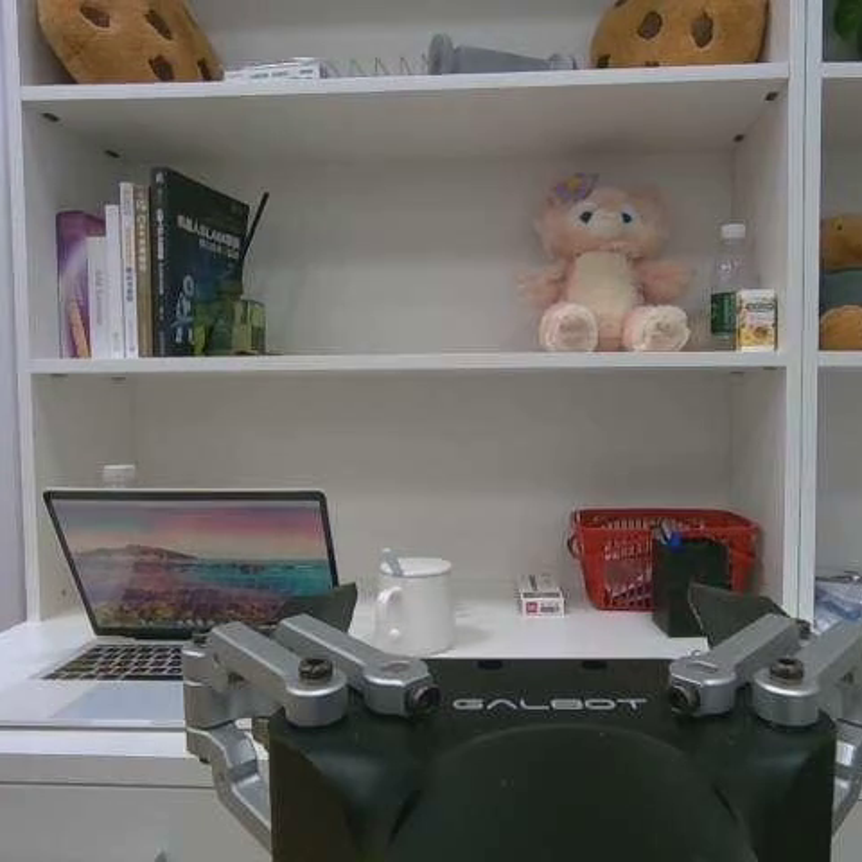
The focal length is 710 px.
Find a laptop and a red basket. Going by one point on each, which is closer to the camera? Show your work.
Laptop: at (169, 564), depth ≈ 76.7 cm
Red basket: at (609, 543), depth ≈ 94.3 cm
Compare the depths: 76.7 < 94.3
Closer: laptop
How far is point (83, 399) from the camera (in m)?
1.016
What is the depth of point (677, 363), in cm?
86.4
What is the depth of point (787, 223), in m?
0.858
